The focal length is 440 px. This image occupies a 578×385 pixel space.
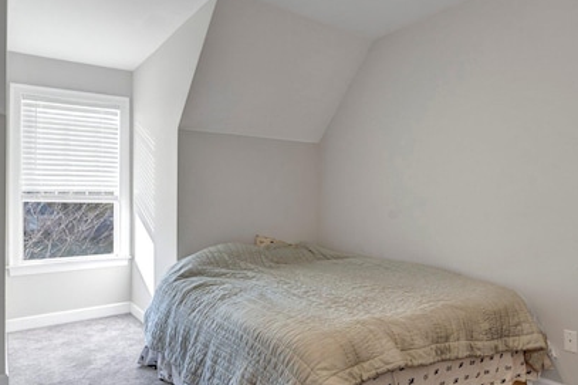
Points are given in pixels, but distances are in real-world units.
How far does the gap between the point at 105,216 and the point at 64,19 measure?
5.76 feet

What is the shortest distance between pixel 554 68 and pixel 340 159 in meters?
1.91

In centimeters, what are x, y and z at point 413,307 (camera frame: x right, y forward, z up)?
(58, 194, -53)

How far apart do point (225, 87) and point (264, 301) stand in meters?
1.80

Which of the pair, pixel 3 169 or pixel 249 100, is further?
pixel 249 100

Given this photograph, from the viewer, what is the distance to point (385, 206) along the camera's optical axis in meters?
3.35

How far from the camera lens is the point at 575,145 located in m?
2.15

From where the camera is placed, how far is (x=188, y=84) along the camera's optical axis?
3.22m

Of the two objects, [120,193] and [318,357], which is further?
[120,193]

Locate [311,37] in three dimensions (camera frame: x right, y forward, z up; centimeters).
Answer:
(18, 327, 115)

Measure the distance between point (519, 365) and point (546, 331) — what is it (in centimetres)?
29

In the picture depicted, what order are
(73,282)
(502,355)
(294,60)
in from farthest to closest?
1. (73,282)
2. (294,60)
3. (502,355)

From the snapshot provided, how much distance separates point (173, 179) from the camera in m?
3.43

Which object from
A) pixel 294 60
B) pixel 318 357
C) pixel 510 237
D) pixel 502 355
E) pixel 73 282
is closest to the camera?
pixel 318 357

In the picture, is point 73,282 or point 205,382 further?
point 73,282

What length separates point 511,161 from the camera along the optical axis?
2.45 metres

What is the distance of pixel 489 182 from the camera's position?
2.57 m

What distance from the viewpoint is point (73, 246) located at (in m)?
4.17

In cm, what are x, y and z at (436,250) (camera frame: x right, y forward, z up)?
(102, 290, -40)

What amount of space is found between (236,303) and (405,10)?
2.20m

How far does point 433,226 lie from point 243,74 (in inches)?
69.6

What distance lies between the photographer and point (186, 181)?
3403 millimetres

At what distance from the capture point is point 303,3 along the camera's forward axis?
2.92 meters
